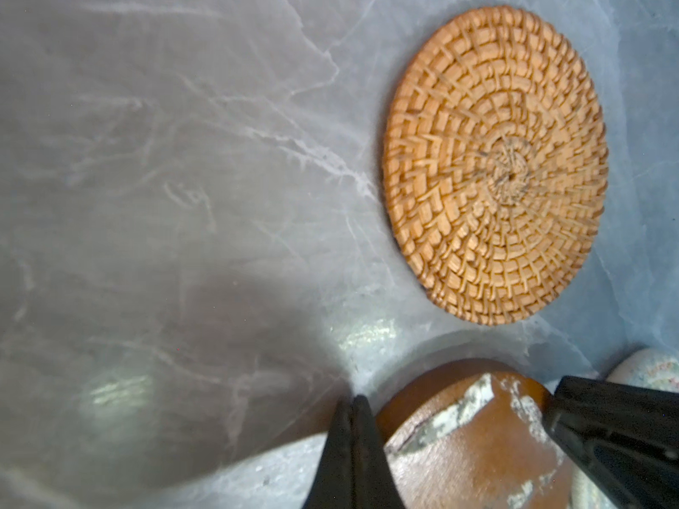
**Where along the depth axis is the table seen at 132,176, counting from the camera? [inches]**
approx. 2.9 inches

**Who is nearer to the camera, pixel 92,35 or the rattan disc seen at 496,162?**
pixel 92,35

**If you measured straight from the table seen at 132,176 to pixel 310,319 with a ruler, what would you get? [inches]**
approx. 2.3 inches

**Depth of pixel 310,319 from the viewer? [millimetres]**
approx. 92 millimetres

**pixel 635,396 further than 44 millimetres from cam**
yes

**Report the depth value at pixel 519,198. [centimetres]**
approx. 10.6 centimetres

